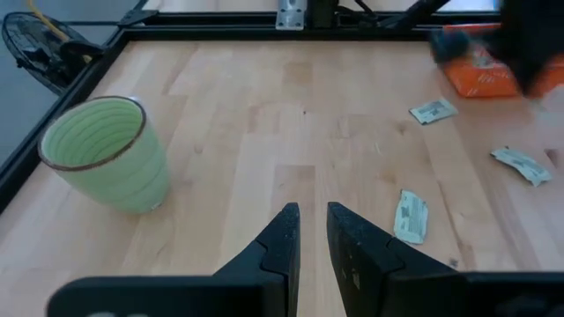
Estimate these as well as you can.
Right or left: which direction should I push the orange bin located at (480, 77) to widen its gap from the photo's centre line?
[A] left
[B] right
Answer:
B
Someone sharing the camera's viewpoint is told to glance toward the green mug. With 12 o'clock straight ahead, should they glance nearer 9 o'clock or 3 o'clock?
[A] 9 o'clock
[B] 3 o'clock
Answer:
A
